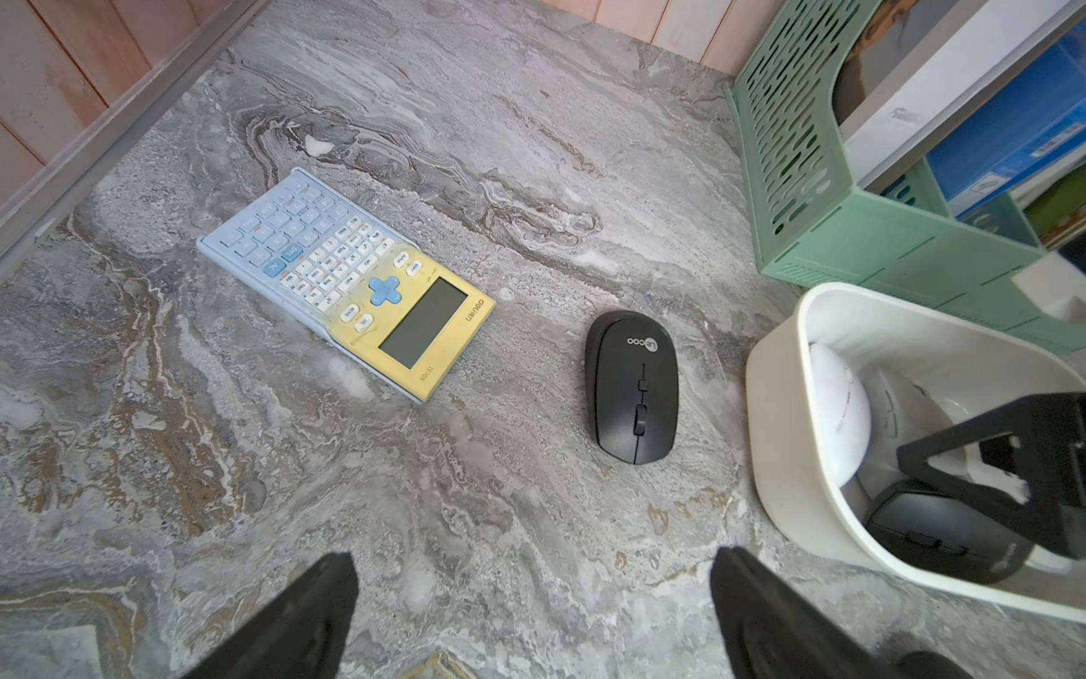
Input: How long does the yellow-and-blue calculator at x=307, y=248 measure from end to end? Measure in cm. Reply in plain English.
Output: From one end to the other, the yellow-and-blue calculator at x=307, y=248 is roughly 15.9 centimetres.
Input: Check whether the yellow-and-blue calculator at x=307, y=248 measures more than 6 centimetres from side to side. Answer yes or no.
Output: yes
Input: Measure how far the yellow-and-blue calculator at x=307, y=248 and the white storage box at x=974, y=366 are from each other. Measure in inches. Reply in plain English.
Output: Measured point to point, the yellow-and-blue calculator at x=307, y=248 and the white storage box at x=974, y=366 are 18.7 inches apart.
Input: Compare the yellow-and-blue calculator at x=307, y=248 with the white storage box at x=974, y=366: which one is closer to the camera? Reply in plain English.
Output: Measured from the camera, the closer of the yellow-and-blue calculator at x=307, y=248 and the white storage box at x=974, y=366 is the yellow-and-blue calculator.
